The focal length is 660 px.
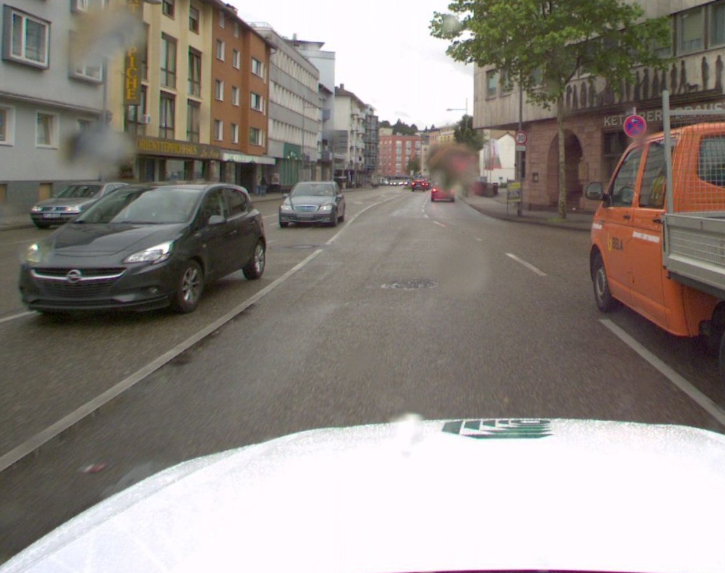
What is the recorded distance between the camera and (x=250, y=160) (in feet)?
170

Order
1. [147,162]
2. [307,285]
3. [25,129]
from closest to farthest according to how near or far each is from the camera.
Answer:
[307,285] < [25,129] < [147,162]

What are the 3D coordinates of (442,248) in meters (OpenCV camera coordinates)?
(1.73, -0.77, 13.74)

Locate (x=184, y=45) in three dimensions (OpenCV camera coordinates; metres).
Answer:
(-10.23, -13.97, 39.64)

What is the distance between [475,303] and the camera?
7.81 m

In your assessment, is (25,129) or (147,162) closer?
(25,129)

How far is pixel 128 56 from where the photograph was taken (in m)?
32.4

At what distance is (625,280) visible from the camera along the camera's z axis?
5.96 meters

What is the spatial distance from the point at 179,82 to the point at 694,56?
2982 cm

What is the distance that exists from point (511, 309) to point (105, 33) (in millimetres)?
29248

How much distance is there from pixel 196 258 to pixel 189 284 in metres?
0.30

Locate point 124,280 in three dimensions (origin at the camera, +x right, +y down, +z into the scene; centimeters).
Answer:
(-234, -11, 744)

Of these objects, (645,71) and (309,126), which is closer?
(645,71)

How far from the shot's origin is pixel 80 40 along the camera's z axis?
2884 centimetres

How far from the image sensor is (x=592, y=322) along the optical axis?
6566 mm

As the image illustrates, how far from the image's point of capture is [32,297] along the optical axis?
7460mm

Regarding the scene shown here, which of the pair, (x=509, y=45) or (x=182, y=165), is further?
(x=182, y=165)

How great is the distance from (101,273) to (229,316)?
1317 mm

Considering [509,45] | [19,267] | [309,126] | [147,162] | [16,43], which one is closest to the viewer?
[19,267]

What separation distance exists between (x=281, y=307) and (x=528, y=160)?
1079 inches

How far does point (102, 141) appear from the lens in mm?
28516

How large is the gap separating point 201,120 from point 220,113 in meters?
3.26

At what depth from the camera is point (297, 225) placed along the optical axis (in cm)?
2107
